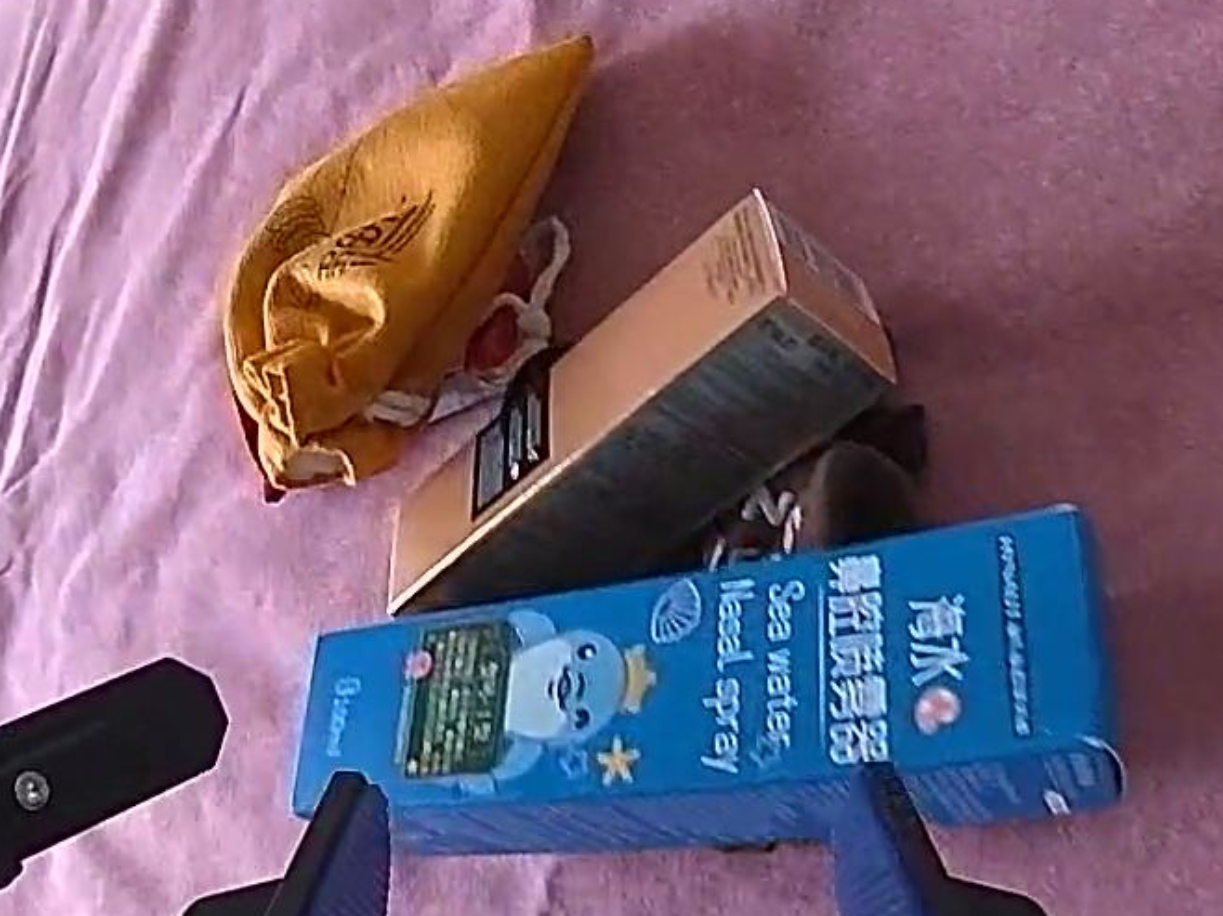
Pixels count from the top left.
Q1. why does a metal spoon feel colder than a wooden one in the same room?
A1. Metal conducts heat away from your hand faster than wood does.

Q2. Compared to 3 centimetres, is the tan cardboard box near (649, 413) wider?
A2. yes

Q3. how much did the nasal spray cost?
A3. Can't tell, there's no way to get the price from this photo.

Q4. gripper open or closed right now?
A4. open, jaws apart

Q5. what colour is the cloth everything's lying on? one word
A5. pink

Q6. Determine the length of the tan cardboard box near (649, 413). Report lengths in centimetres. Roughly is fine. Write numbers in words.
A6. twelve centimetres

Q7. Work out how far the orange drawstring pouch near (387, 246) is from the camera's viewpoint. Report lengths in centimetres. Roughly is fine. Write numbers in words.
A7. twenty-eight centimetres

